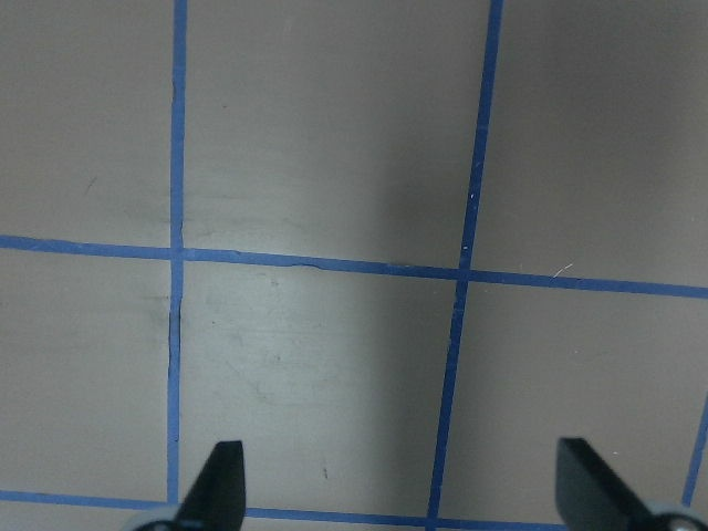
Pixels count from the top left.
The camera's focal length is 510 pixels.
I need to know if the point at column 321, row 99 is closer than 90 centimetres to the camera.
A: No B: Yes
Answer: B
camera to the point at column 165, row 431 distance pls
A: 45.7 centimetres B: 65.9 centimetres
Answer: A
What's the spatial distance between the point at column 518, row 477 and the point at column 682, row 329?
A: 19.8 centimetres B: 11.3 centimetres C: 6.5 centimetres D: 34.6 centimetres
Answer: A
